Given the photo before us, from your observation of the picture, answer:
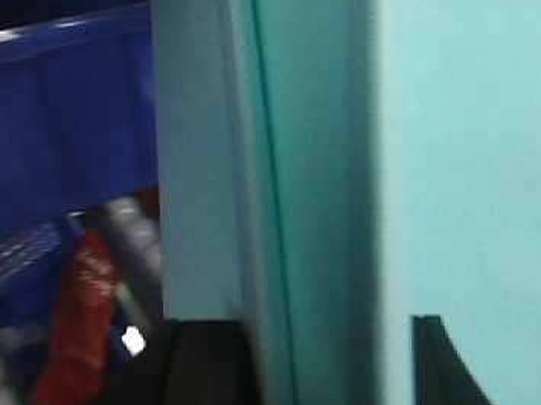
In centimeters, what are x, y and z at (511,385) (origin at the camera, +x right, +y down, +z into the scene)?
(6.2, 4.7, 19.7)

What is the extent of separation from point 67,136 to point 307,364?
0.50 m

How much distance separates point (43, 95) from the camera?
53.8 centimetres

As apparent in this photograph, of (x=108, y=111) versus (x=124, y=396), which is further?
(x=108, y=111)

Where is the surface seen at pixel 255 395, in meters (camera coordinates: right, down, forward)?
(-0.002, 0.026, 0.106)

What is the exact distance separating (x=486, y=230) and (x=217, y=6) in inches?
3.88

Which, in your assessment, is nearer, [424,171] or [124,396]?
[124,396]

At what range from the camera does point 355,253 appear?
9.1cm

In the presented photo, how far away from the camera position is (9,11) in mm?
895

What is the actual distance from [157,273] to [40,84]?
16.6cm

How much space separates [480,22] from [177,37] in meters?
0.08

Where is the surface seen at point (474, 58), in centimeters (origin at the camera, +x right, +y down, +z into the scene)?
(5.2, -3.7, 18.8)

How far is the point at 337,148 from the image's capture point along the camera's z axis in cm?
9.5

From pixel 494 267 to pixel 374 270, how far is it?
0.381 ft

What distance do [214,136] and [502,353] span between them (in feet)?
0.34

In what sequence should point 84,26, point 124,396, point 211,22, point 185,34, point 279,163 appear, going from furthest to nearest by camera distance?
point 84,26
point 185,34
point 211,22
point 279,163
point 124,396

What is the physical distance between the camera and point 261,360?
0.10 metres

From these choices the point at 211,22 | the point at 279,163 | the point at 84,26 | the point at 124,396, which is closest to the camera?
the point at 124,396

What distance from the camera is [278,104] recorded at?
11.1 cm

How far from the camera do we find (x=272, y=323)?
105 mm

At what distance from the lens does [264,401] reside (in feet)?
0.35

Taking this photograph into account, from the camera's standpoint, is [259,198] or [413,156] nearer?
[259,198]

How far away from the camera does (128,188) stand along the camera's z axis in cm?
63.0
